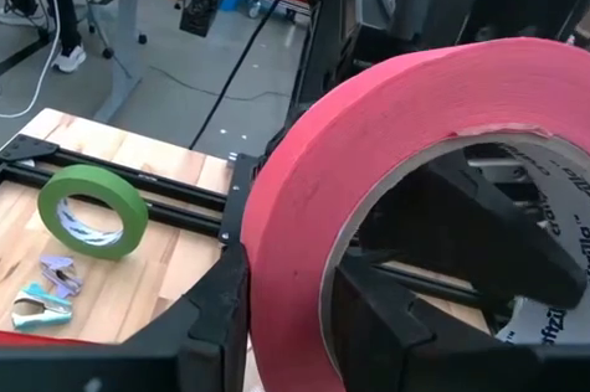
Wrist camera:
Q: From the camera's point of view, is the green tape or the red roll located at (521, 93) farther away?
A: the green tape
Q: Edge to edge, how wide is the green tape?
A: 11.9 centimeters
